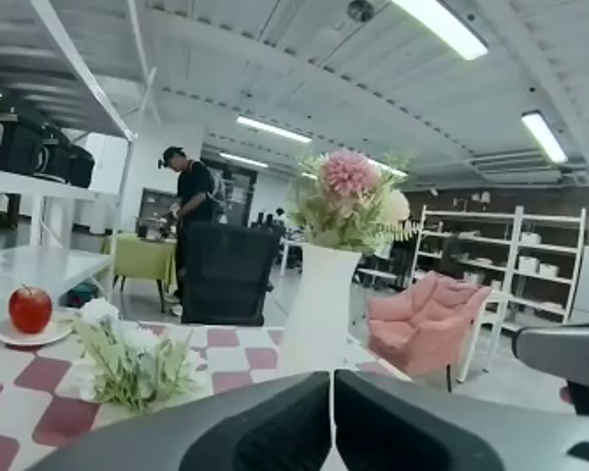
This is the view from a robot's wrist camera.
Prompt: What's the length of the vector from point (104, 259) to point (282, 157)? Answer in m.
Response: 4.493 m

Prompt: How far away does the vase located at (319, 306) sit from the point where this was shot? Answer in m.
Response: 0.317 m

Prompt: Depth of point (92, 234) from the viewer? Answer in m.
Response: 4.397 m

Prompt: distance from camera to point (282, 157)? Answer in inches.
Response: 218.9 in

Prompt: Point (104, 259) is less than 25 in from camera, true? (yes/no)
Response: No

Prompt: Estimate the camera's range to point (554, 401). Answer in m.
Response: 1.364 m

